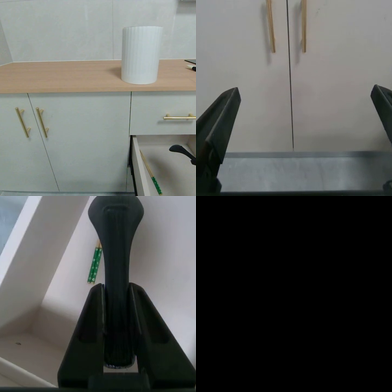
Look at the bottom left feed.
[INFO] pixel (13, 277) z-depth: 262 millimetres
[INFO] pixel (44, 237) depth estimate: 295 millimetres
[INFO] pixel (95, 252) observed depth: 363 millimetres
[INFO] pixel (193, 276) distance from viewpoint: 334 millimetres
